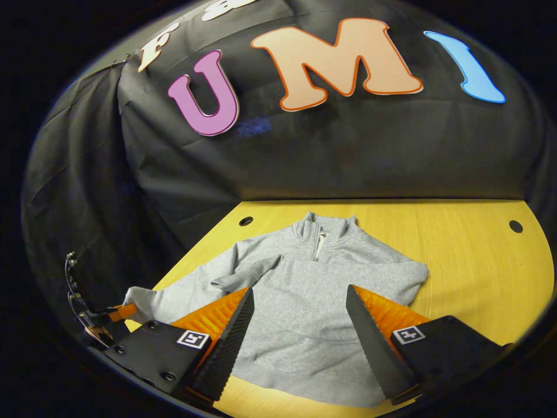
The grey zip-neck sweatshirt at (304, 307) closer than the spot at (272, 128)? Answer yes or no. yes
